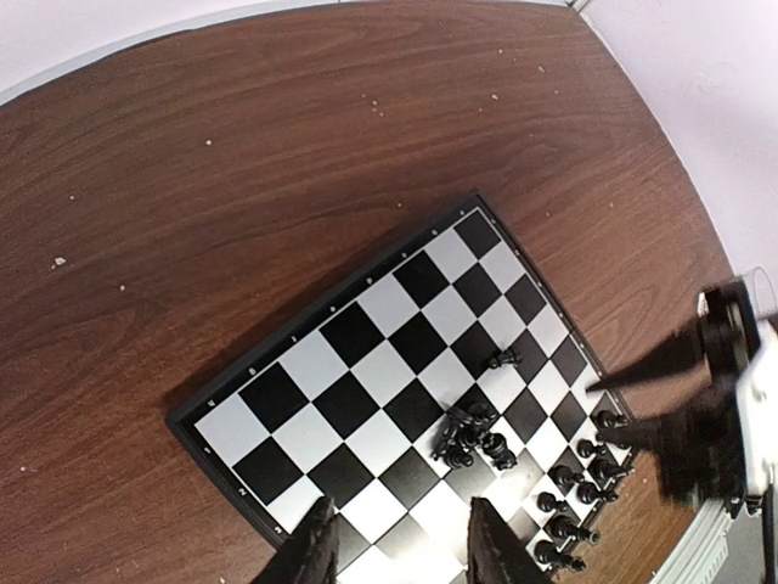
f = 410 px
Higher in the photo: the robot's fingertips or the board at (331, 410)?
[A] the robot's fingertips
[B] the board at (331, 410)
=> [B] the board at (331, 410)
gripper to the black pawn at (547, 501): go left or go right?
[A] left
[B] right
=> [B] right
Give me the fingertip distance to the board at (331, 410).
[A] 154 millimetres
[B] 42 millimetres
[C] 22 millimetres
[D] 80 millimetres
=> [A] 154 millimetres
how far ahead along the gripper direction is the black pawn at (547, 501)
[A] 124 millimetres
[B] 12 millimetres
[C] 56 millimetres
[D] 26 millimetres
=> [A] 124 millimetres
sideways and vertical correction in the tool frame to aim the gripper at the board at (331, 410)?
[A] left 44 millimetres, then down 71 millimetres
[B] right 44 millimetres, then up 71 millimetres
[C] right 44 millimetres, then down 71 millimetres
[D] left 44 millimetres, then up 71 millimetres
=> [A] left 44 millimetres, then down 71 millimetres
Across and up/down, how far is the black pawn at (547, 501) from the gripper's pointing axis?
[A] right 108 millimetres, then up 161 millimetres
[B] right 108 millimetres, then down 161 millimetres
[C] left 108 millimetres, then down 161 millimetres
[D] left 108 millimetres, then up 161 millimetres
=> [B] right 108 millimetres, then down 161 millimetres
